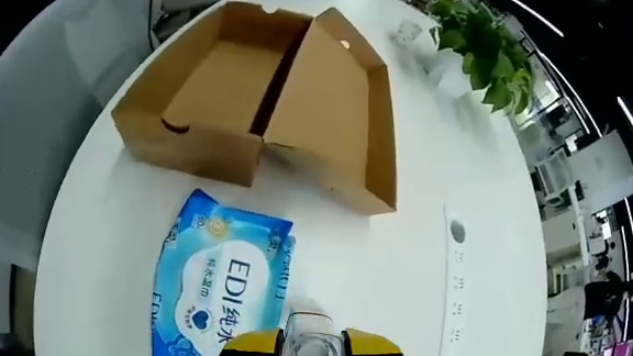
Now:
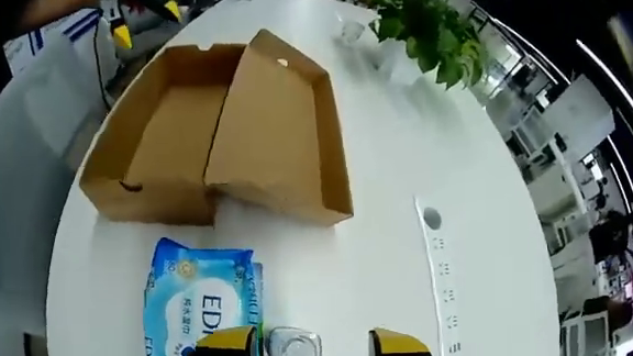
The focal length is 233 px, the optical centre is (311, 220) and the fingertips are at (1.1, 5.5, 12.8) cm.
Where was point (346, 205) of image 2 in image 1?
[391, 197]
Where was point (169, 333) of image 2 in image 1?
[184, 293]
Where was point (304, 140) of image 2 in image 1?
[357, 124]
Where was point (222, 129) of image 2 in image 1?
[286, 91]
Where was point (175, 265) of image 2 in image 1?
[205, 220]
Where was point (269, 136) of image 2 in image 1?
[327, 111]
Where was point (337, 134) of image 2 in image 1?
[391, 126]
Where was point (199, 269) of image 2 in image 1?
[231, 230]
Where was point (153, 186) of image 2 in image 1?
[200, 131]
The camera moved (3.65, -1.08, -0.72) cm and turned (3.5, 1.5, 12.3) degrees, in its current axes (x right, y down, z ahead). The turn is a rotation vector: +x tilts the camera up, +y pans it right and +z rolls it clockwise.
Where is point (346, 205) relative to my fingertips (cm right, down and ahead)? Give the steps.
Match in image 1: (391, 197)
Lens distortion: too large to triangulate
Depth: about 26.8 cm
Right of the camera = (x - centre x) * depth / focal length = (346 - 311) * 26.8 / 233 = 4.0 cm
Down from the camera = (y - centre y) * depth / focal length = (205 - 220) * 26.8 / 233 = -1.7 cm
Offset = (right, down, depth) - fingertips = (4.0, -1.7, 26.8) - (1.1, 5.5, 12.8) = (2.9, -7.2, 14.0) cm
If I closed now, would that point be between the fingertips? no
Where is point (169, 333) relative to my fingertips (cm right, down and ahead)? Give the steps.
Match in image 1: (184, 293)
Lens distortion: too large to triangulate
Depth: about 16.8 cm
Right of the camera: about -13.1 cm
Down from the camera: about 10.5 cm
Offset = (right, down, depth) - fingertips = (-13.1, 10.5, 16.8) - (1.1, 5.5, 12.8) = (-14.2, 5.0, 4.0) cm
If I closed now, would that point be between the fingertips? no
